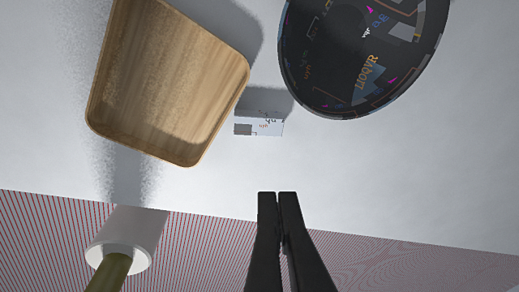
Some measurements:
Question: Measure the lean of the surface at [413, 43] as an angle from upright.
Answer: 35°

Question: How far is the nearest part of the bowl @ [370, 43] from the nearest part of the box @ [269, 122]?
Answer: 2.8 cm

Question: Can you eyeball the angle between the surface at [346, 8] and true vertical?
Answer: 89°

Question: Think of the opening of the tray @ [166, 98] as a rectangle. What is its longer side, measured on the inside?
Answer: 13.3 cm

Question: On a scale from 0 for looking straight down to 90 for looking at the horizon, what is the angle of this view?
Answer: 31°

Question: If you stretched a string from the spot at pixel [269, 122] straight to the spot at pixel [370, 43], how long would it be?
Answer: 12.1 cm

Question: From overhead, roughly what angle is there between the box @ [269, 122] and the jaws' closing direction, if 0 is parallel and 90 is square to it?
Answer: 7°

